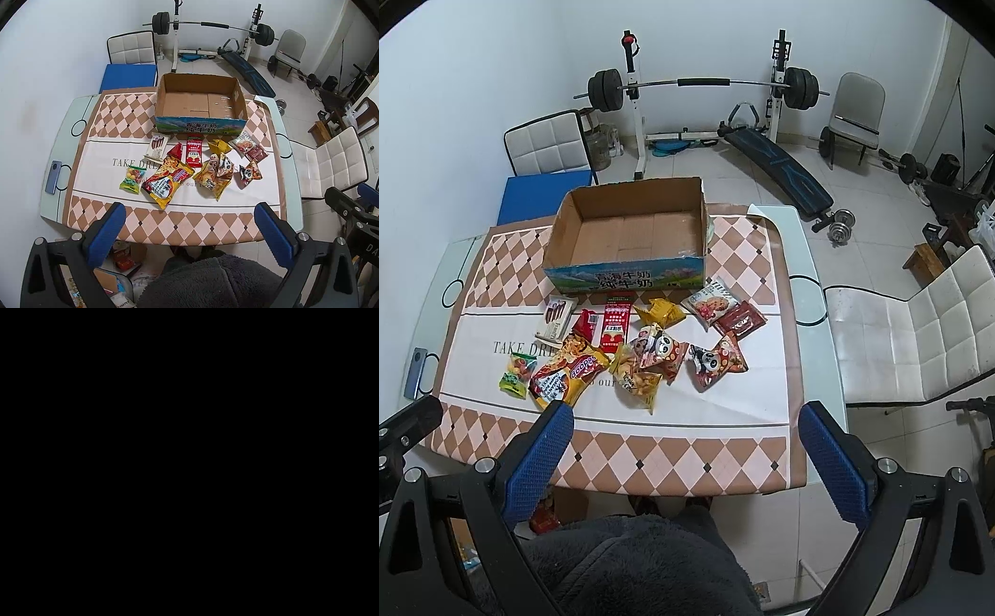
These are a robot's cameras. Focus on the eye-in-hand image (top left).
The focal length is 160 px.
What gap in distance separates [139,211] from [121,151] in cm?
24.1

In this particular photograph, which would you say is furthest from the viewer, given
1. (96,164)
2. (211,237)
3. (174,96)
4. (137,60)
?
(137,60)

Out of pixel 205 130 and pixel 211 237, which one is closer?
pixel 211 237

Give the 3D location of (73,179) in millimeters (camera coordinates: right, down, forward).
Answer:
(-472, 103, 508)

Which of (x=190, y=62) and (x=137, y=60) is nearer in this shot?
(x=137, y=60)

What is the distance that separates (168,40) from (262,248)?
2.759 meters

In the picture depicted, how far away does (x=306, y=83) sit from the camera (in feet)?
6.578

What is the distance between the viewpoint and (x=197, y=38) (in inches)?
70.76

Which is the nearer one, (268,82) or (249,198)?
(249,198)

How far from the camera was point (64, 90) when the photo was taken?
1.965 feet

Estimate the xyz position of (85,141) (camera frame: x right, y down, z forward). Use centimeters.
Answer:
(-46.2, -5.7, 58.3)

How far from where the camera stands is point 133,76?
3.464 ft

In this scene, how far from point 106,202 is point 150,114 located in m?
0.402

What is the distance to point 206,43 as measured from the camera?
6.104 ft

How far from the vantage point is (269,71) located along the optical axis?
80.11 inches

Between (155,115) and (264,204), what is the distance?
1.570ft

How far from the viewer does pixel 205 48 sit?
6.394 ft

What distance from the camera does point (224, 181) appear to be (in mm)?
483

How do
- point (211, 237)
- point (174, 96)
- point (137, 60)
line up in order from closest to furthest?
point (211, 237) → point (174, 96) → point (137, 60)

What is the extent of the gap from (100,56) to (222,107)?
39.77 inches

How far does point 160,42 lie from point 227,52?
995 millimetres

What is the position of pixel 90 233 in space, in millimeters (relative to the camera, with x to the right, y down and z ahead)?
(-63, 50, 75)

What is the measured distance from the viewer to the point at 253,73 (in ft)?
5.520
